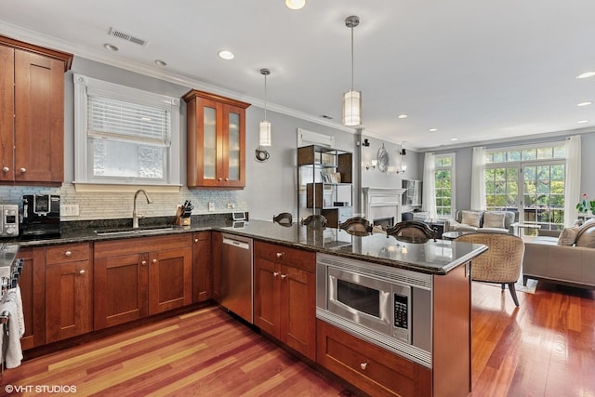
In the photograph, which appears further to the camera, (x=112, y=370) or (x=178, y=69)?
(x=178, y=69)

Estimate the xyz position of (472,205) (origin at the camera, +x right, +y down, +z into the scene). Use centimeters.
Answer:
(471, 17, 760)

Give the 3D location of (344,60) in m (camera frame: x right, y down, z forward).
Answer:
(0.50, -1.48, 3.04)

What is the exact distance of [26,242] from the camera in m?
2.09

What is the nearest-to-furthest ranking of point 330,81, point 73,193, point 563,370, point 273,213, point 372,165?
point 563,370 → point 73,193 → point 330,81 → point 273,213 → point 372,165

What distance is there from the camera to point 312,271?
6.44 feet

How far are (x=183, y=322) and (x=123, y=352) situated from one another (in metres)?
0.60

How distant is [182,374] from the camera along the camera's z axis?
2.02m

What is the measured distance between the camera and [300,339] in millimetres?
2057

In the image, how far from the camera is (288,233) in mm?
2529

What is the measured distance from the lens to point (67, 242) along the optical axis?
224 centimetres

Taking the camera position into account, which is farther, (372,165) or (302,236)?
(372,165)

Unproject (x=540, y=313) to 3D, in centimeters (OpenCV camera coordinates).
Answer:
(259, 123, 301)

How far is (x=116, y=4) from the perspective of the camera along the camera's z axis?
2146mm

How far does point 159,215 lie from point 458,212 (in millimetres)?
7134

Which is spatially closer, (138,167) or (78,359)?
(78,359)

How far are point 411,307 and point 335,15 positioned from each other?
7.19ft

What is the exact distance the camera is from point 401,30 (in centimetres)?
247

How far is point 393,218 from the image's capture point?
7375 mm

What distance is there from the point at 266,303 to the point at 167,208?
5.95 ft

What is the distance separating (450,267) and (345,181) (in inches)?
164

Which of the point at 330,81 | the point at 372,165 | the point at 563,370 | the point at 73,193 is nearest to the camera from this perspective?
the point at 563,370

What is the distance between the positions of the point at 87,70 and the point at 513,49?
426 centimetres
